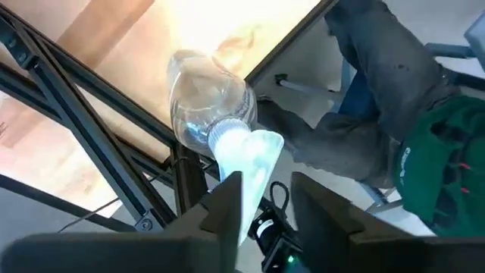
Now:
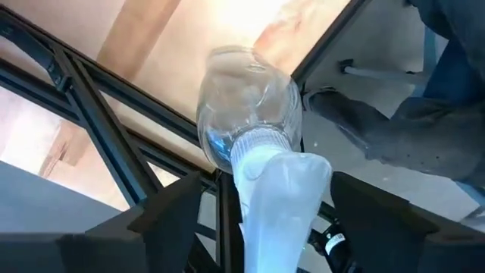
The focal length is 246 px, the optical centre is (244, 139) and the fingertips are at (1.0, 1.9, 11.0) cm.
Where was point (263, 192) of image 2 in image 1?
[240, 159]
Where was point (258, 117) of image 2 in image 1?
[227, 110]
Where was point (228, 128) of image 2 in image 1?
[203, 117]
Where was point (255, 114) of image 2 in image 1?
[224, 108]
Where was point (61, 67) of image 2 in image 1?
[27, 45]
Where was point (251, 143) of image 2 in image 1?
[225, 128]
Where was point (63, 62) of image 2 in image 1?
[27, 41]
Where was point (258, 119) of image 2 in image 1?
[227, 112]
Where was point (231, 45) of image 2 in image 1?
[195, 50]
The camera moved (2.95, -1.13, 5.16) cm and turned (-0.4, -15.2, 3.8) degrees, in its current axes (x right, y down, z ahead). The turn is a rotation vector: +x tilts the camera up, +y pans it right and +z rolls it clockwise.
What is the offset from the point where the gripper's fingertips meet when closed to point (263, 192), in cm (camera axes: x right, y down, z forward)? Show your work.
In image 1: (240, 159)
Lens distortion: small
Without the rotation = (240, 159) rotated by (0.4, 15.2, -3.8) degrees = (308, 156)
Shift in x = 308 - 263 = 45 px
Pixels from centre = 308 - 244 = 64 px
Depth = (focal length * move right - pixels from centre * move ahead) / shift = (246 * 2.95 - 64 * 5.16) / 45 = (725.7 - 330.24) / 45 = 395.46 / 45 = 8.8 cm
Right of the camera = (x - centre x) * depth / focal length = (263 - 244) * 8.8 / 246 = 0.7 cm
Down from the camera = (y - centre y) * depth / focal length = (192 - 139) * 8.8 / 246 = 1.9 cm
Offset = (right, down, depth) - fingertips = (0.7, 1.9, 8.8) - (1.0, 1.9, 11.0) = (-0.3, 0.0, -2.2) cm
Would the fingertips close on that exact spot? yes
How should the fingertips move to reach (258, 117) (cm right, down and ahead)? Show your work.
In image 1: (227, 110)
Lens distortion: small
Without the rotation = (227, 110) rotated by (0.4, 15.2, -3.8) degrees = (291, 107)
Shift in x = 291 - 258 = 33 px
Pixels from centre = 291 - 244 = 47 px
Depth = (focal length * move right - pixels from centre * move ahead) / shift = (246 * 2.95 - 47 * 5.16) / 33 = (725.7 - 242.52) / 33 = 483.18 / 33 = 14.6 cm
Right of the camera = (x - centre x) * depth / focal length = (258 - 244) * 14.6 / 246 = 0.8 cm
Down from the camera = (y - centre y) * depth / focal length = (117 - 139) * 14.6 / 246 = -1.3 cm
Offset = (right, down, depth) - fingertips = (0.8, -1.3, 14.6) - (1.0, 1.9, 11.0) = (-0.2, -3.2, 3.6) cm
Would the fingertips close on that exact spot? no
